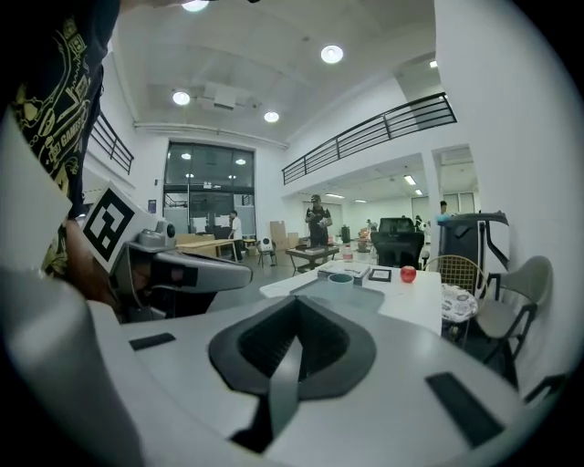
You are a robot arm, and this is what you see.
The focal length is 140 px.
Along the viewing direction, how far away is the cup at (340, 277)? The camera is 45.4 cm from the cup at (340, 277).
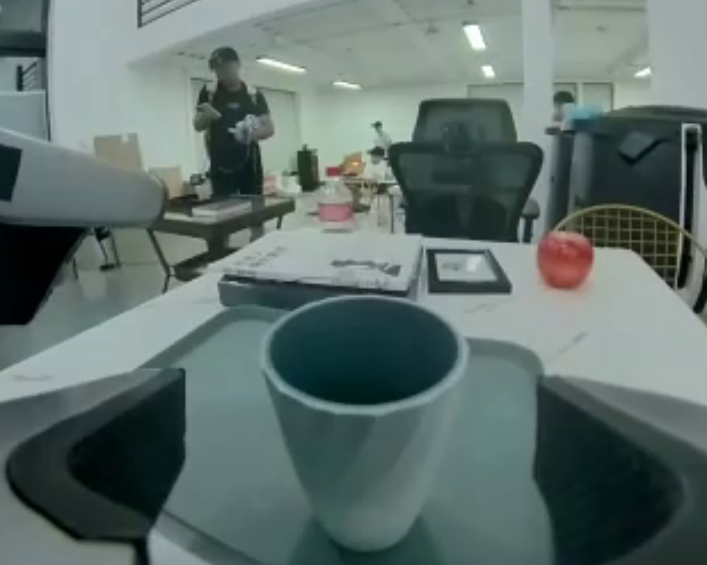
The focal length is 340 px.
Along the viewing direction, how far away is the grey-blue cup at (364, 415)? The camera is 10.8 cm from the grey-blue cup at (364, 415).
